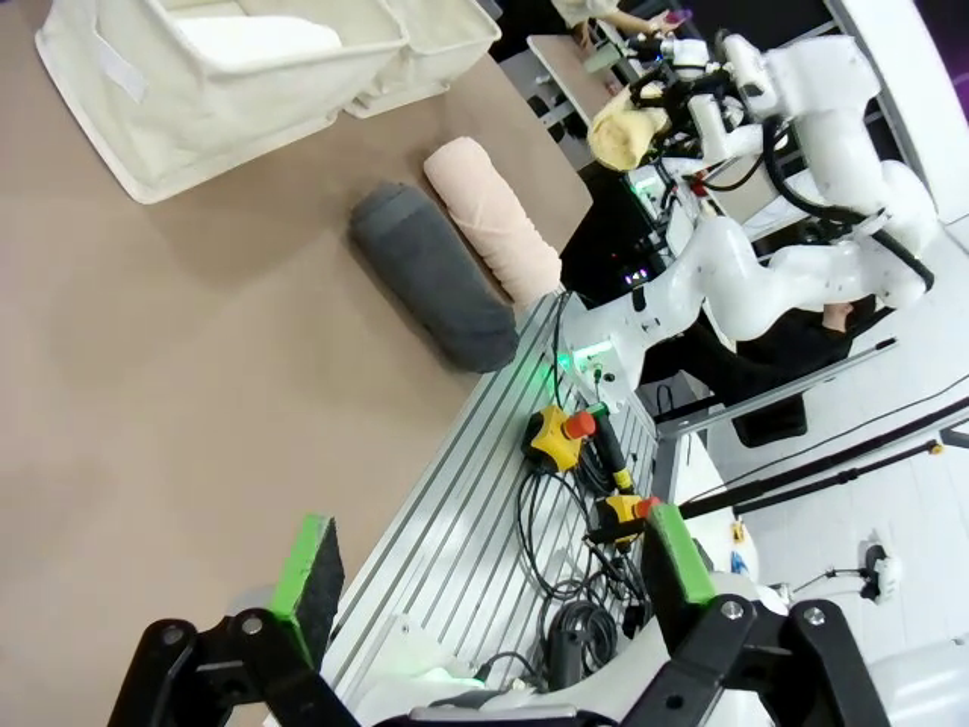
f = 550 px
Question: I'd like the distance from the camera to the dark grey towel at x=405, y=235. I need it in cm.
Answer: 47.7 centimetres

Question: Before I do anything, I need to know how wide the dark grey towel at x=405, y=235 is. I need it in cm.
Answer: 7.3 centimetres

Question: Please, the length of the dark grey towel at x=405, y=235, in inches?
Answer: 8.1 inches

